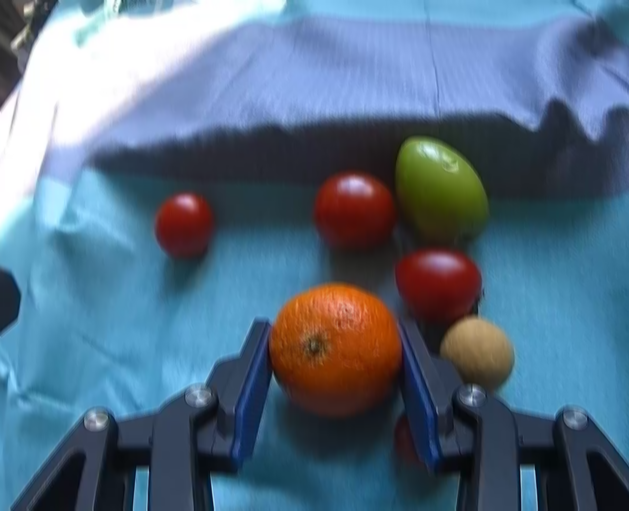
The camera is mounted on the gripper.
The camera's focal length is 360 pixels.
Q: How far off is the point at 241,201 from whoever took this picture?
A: Approximately 0.161 meters.
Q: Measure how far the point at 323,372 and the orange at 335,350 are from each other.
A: That's roughly 0.007 meters.
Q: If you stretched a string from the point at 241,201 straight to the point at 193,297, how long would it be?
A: Estimated: 0.049 meters.
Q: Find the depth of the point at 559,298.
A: I'd say 0.115 meters.
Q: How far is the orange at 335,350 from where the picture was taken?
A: Estimated at 0.097 meters.
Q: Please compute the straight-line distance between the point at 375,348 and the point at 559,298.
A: Around 0.081 meters, point to point.
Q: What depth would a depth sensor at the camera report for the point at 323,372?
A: Its depth is about 0.097 meters.
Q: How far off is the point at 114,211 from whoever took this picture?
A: Approximately 0.167 meters.
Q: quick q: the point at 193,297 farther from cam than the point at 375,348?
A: yes
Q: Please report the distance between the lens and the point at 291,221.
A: That's 0.157 meters.
